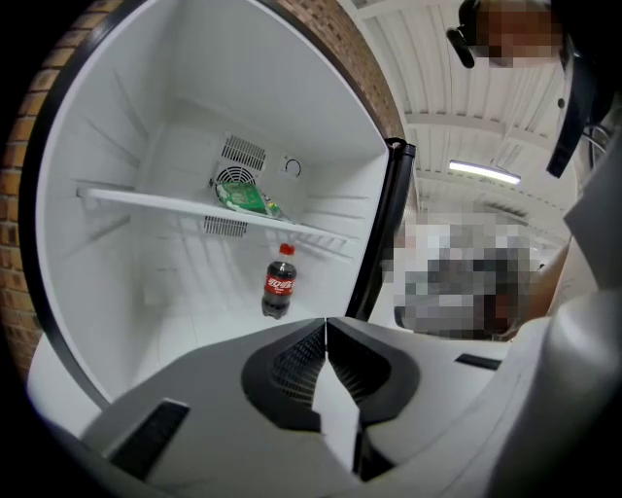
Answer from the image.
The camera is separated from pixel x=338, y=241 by 0.294 m.
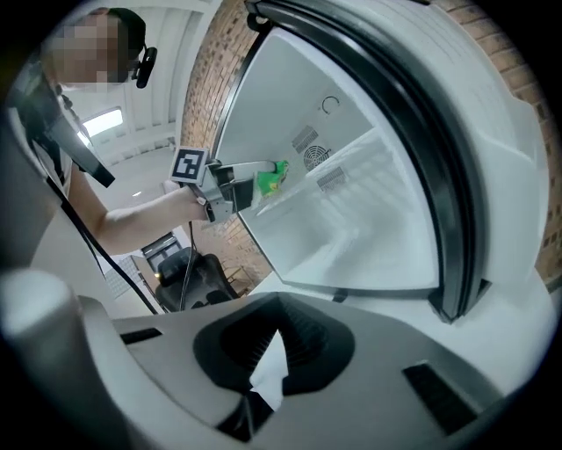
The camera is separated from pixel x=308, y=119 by 0.294 m.
